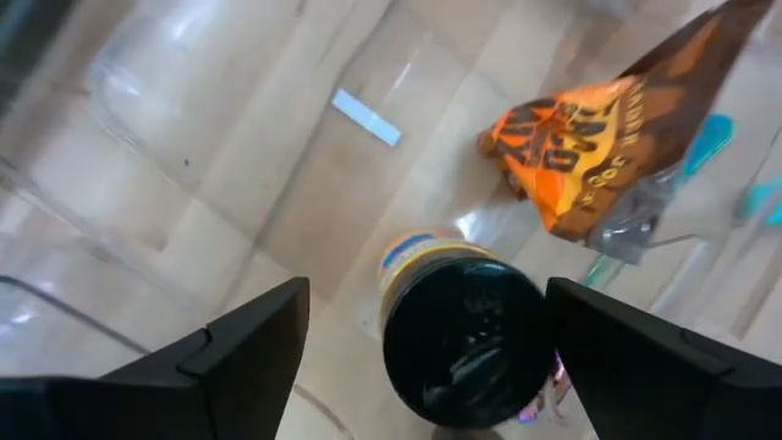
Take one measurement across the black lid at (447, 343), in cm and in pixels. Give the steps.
Physical size ≈ 4.2 cm
Edge pixels: (384, 343), (551, 343)
Size in pixels = 551 − 384 = 167 px
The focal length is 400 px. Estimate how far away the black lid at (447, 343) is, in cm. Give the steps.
Depth = focal length × physical size / size in pixels = 400 × 4.2 / 167 = 10.1 cm
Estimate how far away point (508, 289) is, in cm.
9.7
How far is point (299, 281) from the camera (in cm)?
10.4
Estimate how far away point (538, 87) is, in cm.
21.6
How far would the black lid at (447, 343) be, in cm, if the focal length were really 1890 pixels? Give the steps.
Depth = focal length × physical size / size in pixels = 1890 × 4.2 / 167 = 47.5 cm
